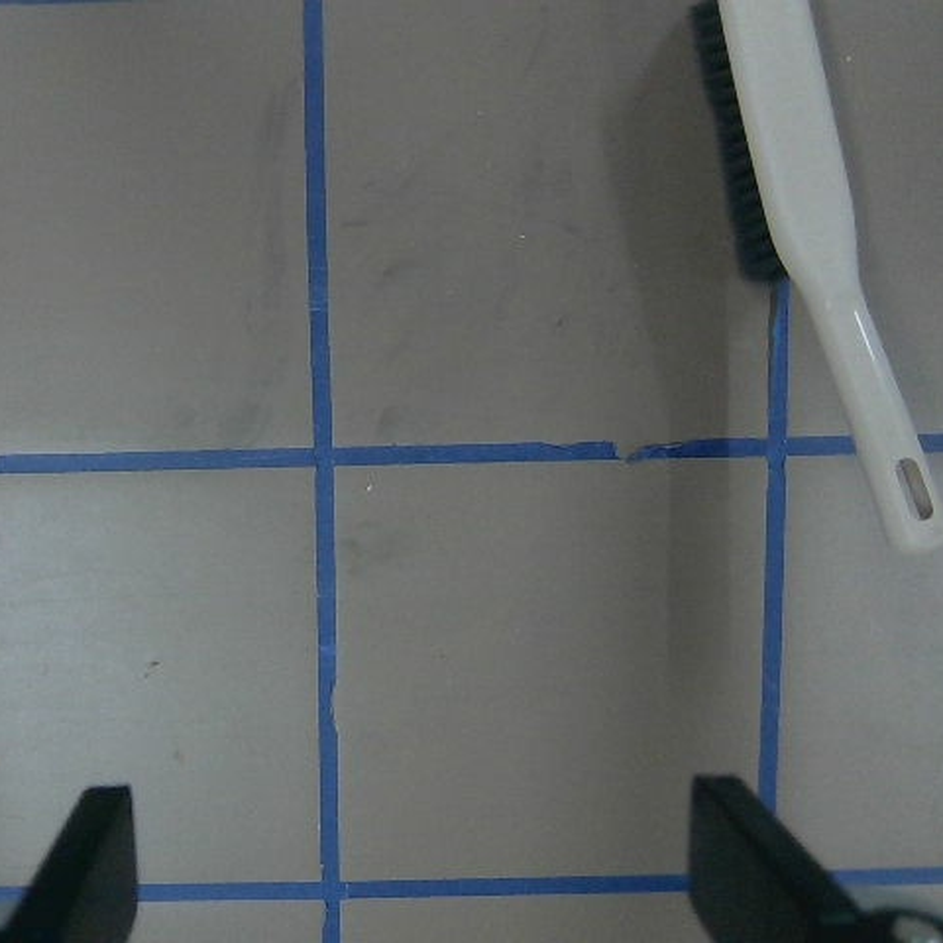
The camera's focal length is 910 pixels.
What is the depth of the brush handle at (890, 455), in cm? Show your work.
Physical size ≈ 12.1 cm
Endpoints: (832, 294), (925, 550)
Size in the image = √((925 - 832)² + (550 - 294)²) = 272 px
Distance = focal length · physical size / size in the image = 910 · 12.1 / 272 = 40.5 cm
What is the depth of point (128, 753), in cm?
49.5
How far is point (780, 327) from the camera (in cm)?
47.3
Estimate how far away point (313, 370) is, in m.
0.476
